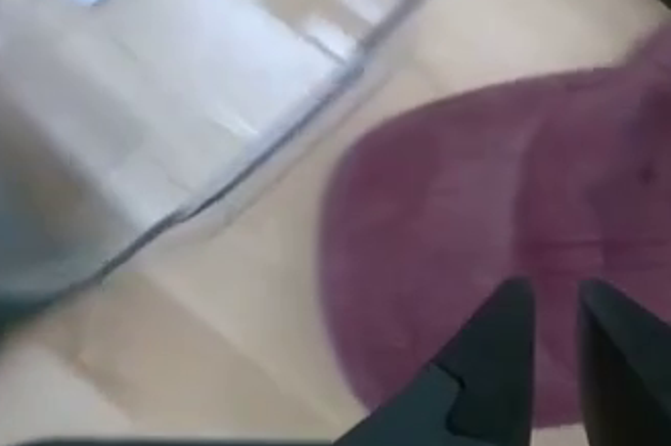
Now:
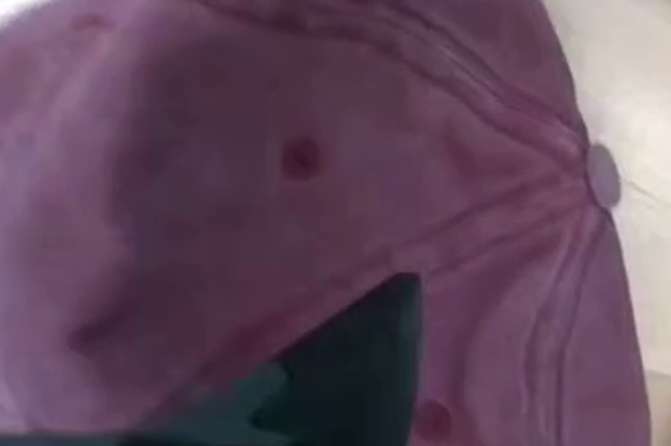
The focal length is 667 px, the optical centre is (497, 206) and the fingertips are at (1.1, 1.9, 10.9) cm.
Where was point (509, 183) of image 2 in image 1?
out of view
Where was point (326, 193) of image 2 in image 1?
[651, 199]
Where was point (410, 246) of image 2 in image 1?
out of view
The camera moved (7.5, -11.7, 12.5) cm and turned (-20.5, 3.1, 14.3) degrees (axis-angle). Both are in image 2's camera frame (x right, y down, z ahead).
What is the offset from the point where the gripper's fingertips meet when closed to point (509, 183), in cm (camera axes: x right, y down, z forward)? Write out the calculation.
In image 1: out of view, so can't triangulate
Depth ≈ 16.0 cm
Right of the camera = (x - centre x) · depth / focal length = (509 - 497) · 16.0 / 667 = 0.3 cm
Down from the camera = (y - centre y) · depth / focal length = (183 - 206) · 16.0 / 667 = -0.6 cm
Offset = (right, down, depth) - fingertips = (0.3, -0.6, 16.0) - (1.1, 1.9, 10.9) = (-0.8, -2.5, 5.1) cm
Between the fingers? no
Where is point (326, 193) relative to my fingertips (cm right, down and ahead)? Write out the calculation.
In image 1: (651, 199)
Lens distortion: small
Corrected for the turn = (651, 199) rotated by (20.5, -3.1, -14.3) degrees = (586, -85)
Disparity in y = -85 - 193 = -278 px
Pixels from centre = -85 - 206 = -291 px
Depth = (focal length · move down - pixels from centre · move ahead) / disparity = (667 · (-11.7) - (-291) · 12.5) / (-278) = (-7803.9 - (-3637.5)) / (-278) = -4166.4 / (-278) = 15.0 cm
Right of the camera = (x - centre x) · depth / focal length = (326 - 497) · 15.0 / 667 = -3.8 cm
Down from the camera = (y - centre y) · depth / focal length = (193 - 206) · 15.0 / 667 = -0.3 cm
Offset = (right, down, depth) - fingertips = (-3.8, -0.3, 15.0) - (1.1, 1.9, 10.9) = (-4.9, -2.2, 4.1) cm
Between the fingers? no
